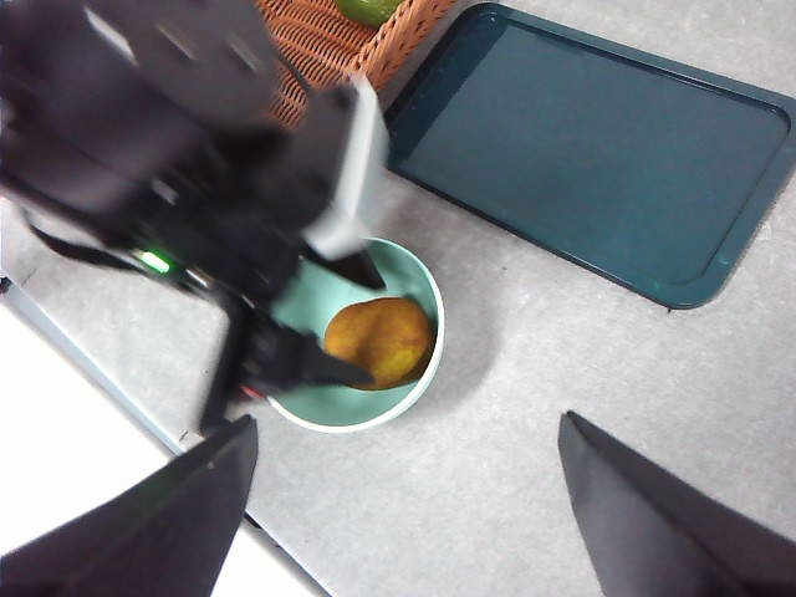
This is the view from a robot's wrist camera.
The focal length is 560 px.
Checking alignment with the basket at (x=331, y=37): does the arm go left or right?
left
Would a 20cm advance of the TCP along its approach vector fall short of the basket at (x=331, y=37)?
yes
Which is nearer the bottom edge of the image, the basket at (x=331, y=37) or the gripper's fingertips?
the gripper's fingertips
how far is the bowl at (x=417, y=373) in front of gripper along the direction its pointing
roughly 19.7cm
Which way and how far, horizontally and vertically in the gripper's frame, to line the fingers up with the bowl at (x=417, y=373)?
0.5cm right and 9.5cm down
